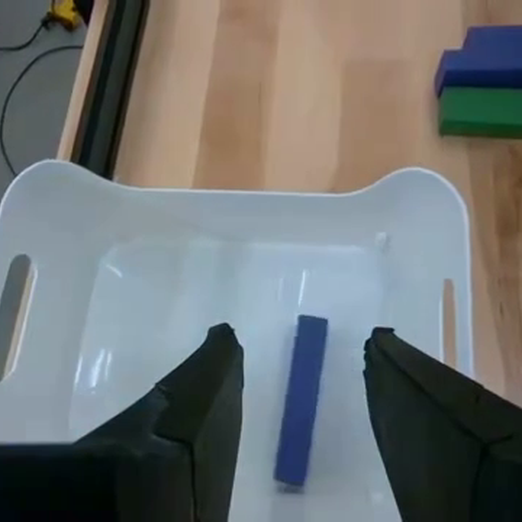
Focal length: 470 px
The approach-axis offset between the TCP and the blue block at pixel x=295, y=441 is 0.077 m.
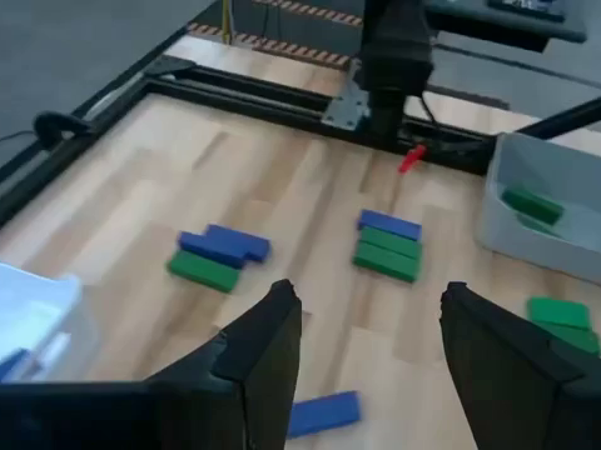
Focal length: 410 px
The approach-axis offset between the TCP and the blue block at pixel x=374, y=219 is 0.365 m.
